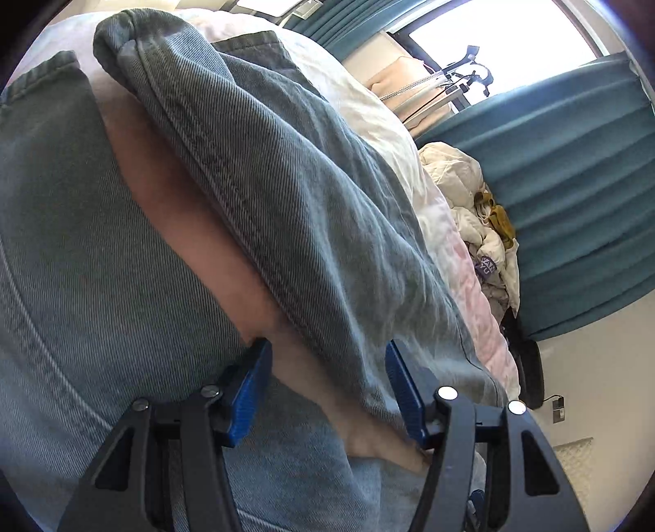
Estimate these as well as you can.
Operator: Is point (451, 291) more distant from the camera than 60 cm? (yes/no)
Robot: no
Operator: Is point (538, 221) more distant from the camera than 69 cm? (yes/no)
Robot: yes
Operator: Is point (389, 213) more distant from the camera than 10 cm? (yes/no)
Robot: yes
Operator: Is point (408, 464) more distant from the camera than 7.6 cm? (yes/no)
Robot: yes
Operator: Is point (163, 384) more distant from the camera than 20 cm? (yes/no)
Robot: no
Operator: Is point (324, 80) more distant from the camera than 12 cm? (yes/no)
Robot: yes
